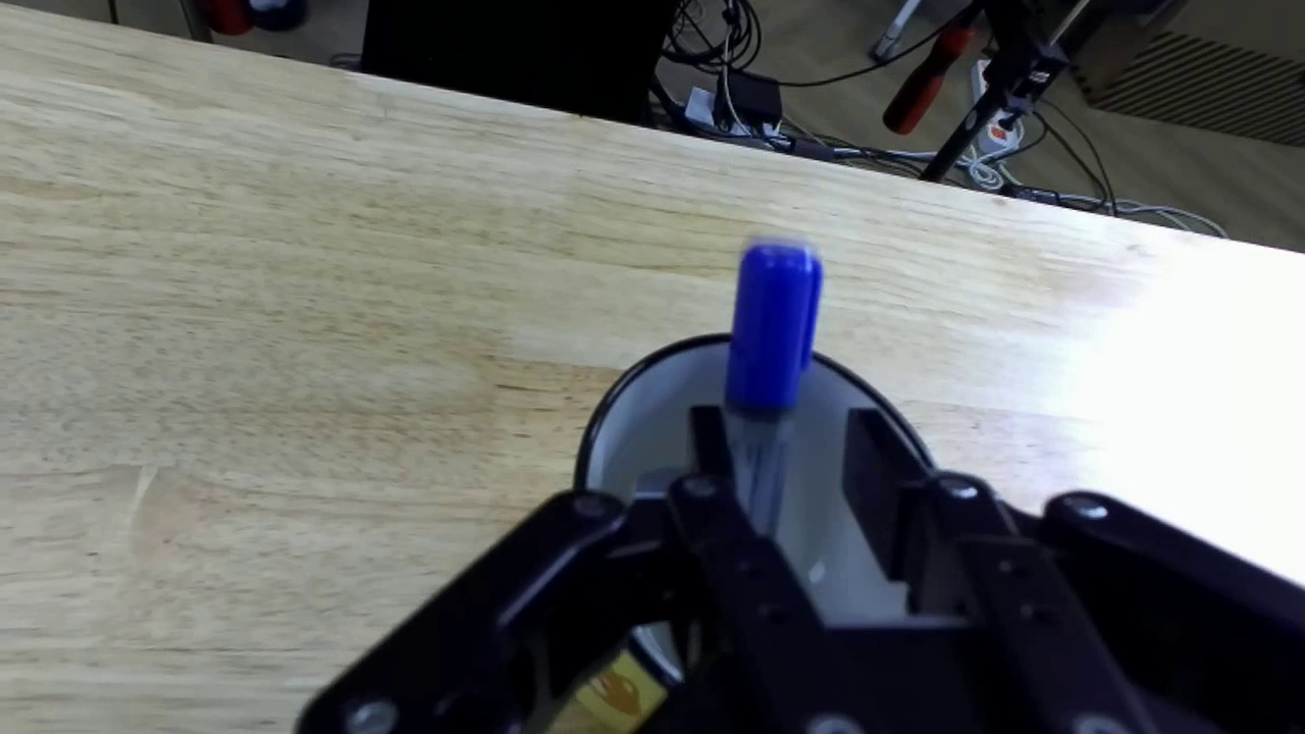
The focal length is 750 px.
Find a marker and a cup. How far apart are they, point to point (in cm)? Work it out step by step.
Marker: at (777, 297), depth ~ 17.1 cm
Cup: at (636, 431), depth ~ 17.6 cm
Offset in the image plane ~ 4.5 cm
Depth offset = 17.6 - 17.1 = 0.5 cm
Distance = sqrt(offset in the image plane**2 + depth offset**2) = sqrt(4.5**2 + 0.5**2) = 4.5 cm
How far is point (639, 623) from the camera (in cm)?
12.0
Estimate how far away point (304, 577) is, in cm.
21.5
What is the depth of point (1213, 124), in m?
2.013
